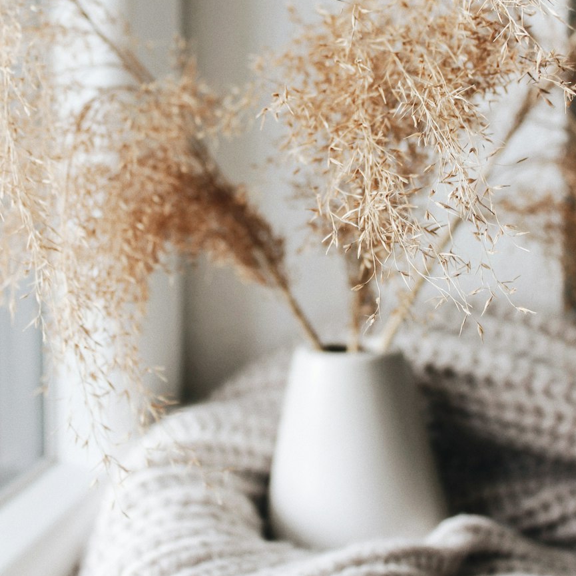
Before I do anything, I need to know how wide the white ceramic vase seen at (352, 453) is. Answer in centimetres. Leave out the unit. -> 12.5
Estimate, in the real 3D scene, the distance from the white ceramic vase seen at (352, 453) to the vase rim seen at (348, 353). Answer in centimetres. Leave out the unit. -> 6.5
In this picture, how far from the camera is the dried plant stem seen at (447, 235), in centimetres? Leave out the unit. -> 77.8
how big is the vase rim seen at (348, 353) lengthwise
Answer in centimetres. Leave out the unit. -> 7.2
